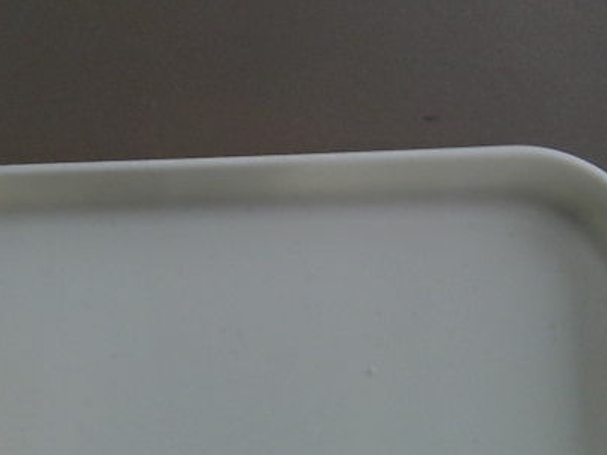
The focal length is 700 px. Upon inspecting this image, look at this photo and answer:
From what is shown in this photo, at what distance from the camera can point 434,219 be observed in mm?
182

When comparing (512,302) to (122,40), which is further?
(122,40)

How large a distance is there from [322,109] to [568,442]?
0.104 metres

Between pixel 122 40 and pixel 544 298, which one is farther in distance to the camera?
pixel 122 40

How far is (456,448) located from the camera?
17.2 centimetres

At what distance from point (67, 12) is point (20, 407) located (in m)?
0.110

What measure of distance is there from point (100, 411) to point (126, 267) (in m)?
0.038

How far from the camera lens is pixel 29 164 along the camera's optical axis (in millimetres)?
192

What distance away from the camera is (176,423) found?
177 mm

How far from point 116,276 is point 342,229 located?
61mm

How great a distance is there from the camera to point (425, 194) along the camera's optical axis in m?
0.182

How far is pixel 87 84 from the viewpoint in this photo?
0.643ft

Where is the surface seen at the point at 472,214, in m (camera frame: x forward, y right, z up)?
(0.181, 0.043, 0.003)

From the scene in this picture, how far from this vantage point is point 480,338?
0.176m

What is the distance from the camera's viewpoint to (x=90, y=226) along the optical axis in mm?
188

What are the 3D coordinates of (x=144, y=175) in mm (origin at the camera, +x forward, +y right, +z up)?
(185, -42, 14)

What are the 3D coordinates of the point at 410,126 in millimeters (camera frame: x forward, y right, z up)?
(188, 28, 27)

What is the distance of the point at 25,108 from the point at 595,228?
6.10 inches

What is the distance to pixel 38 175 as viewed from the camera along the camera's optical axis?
0.186m

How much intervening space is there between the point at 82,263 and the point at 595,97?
0.141 meters
